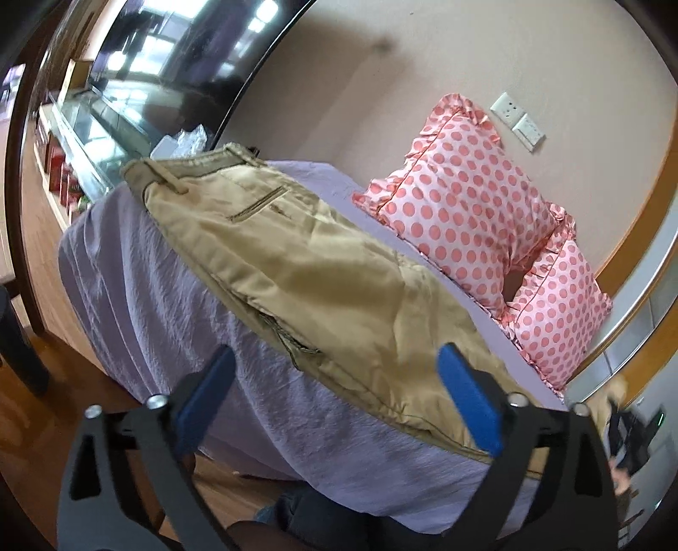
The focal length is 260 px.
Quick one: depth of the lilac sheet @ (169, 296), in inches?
6.3in.
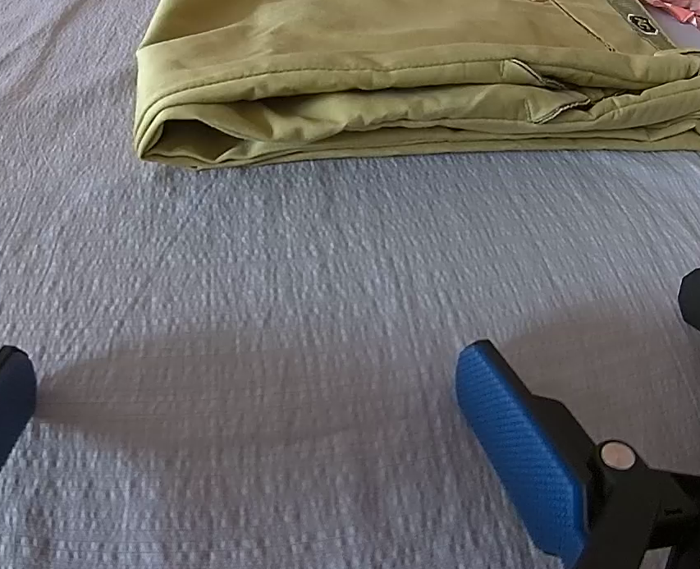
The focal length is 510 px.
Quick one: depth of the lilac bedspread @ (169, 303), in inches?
4.9in.
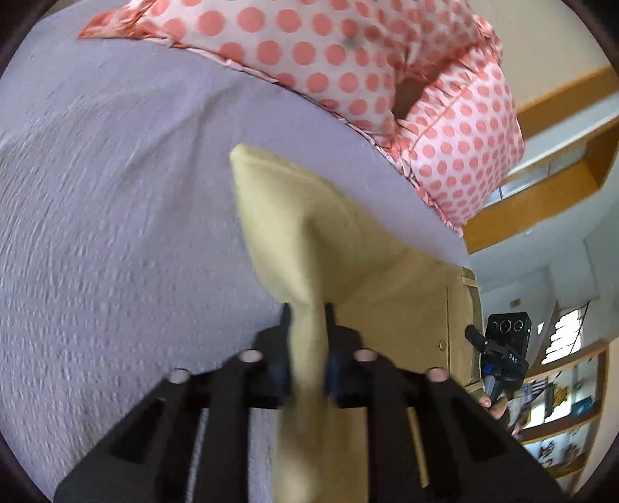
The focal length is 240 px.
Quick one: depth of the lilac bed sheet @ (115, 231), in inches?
3.1in.
